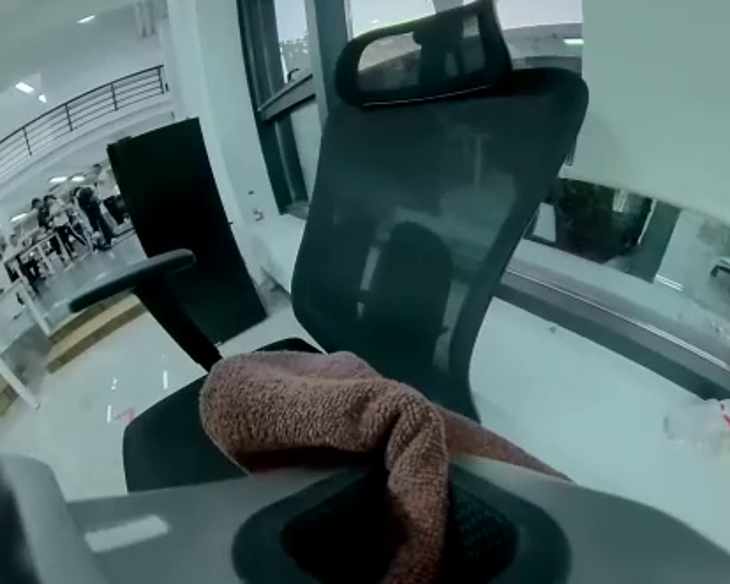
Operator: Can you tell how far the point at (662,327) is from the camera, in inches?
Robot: 14.7 in.
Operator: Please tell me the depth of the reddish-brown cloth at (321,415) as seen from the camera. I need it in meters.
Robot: 0.096 m.
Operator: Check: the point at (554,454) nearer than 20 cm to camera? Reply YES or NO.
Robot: NO.
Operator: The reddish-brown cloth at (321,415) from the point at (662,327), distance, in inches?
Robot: 29.0 in.
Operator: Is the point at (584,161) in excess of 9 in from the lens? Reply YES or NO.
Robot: YES.
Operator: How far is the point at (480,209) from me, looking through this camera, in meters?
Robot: 0.329 m.
